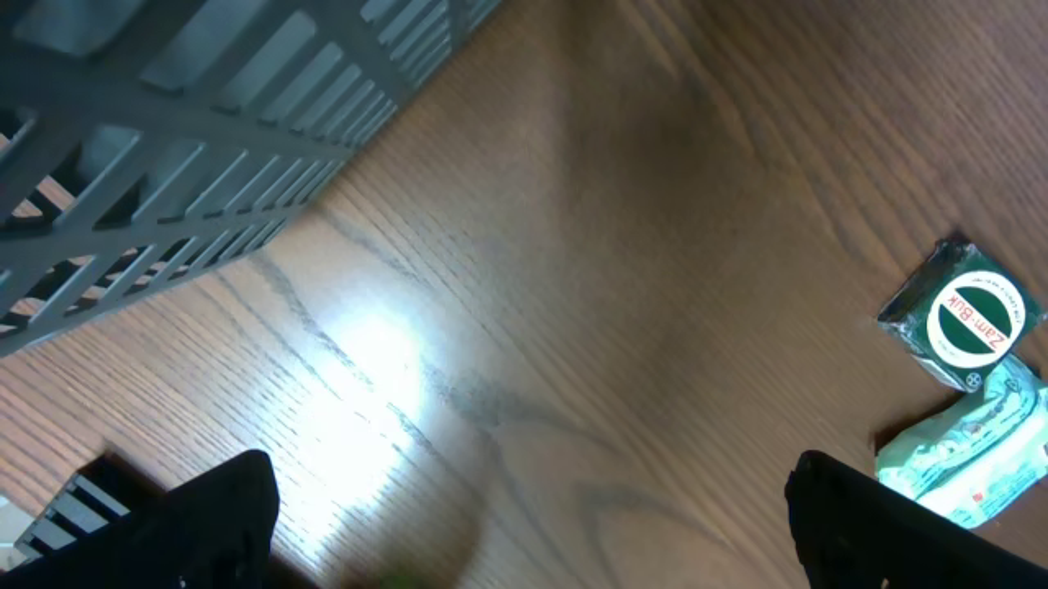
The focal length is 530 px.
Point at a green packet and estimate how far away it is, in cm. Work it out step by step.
Location: (962, 311)
Edges: (919, 361), (1001, 267)
Size in pixels = √((1001 - 919)² + (361 - 267)²) = 125 px
Actual size ≈ 6.6 cm
Depth = focal length · actual size / size in pixels = 530 · 6.6 / 125 = 28.0 cm
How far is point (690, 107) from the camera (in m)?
0.30
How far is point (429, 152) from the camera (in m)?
0.30
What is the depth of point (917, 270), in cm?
31.7
